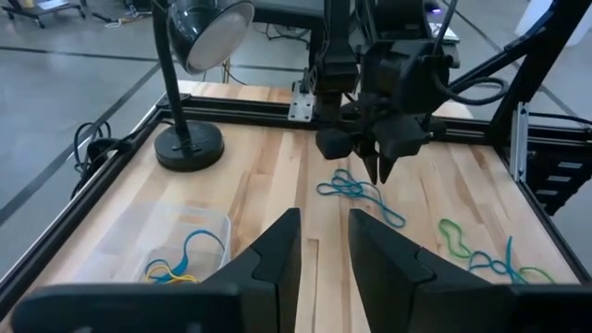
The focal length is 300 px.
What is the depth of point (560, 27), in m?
0.477
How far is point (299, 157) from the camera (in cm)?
57.9
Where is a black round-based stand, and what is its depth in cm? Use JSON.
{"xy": [190, 156], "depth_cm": 53.2}
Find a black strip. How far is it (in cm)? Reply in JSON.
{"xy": [30, 190], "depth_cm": 163.5}
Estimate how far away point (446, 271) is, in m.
0.063
